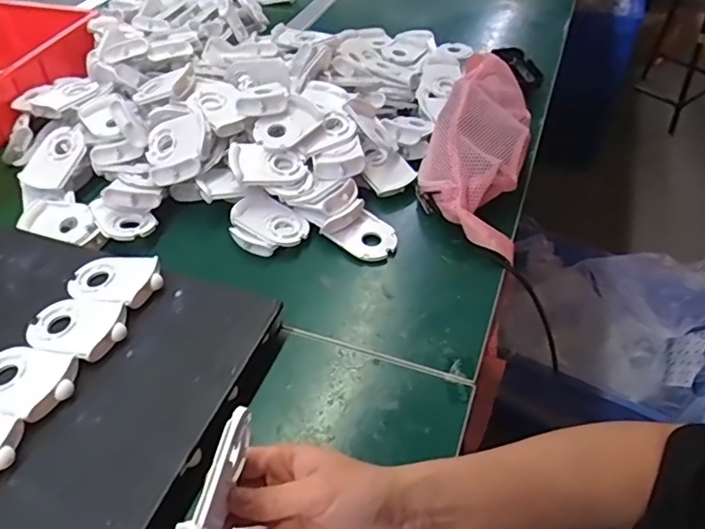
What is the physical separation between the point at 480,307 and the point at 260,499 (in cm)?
29.0

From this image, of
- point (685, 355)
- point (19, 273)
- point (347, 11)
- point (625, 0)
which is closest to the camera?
point (19, 273)

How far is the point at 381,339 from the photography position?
1.704 ft

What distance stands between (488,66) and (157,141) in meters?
0.433

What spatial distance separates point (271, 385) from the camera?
487 mm

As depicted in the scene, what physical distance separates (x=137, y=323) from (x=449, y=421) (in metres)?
0.288

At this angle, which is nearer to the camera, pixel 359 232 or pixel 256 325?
pixel 256 325

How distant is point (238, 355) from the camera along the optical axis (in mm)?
470

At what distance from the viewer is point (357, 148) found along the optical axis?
0.650 metres

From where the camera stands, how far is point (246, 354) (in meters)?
0.473

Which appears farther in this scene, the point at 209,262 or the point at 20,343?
the point at 209,262

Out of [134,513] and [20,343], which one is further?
[20,343]

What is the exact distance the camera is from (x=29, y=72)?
786 mm

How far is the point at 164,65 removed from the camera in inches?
29.38

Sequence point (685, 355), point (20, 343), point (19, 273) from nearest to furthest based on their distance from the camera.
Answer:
point (20, 343), point (19, 273), point (685, 355)

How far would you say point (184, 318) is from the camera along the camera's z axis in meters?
0.501

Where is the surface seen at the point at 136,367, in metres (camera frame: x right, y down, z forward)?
(-0.181, 0.086, 0.465)

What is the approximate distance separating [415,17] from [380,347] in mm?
946

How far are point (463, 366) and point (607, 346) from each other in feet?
2.743

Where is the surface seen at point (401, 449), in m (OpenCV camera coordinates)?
(0.039, 0.146, 0.439)

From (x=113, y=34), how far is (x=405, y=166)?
47.8 cm

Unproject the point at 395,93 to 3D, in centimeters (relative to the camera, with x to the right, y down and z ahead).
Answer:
(5.9, -23.4, 76.2)

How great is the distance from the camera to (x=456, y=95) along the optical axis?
0.671m
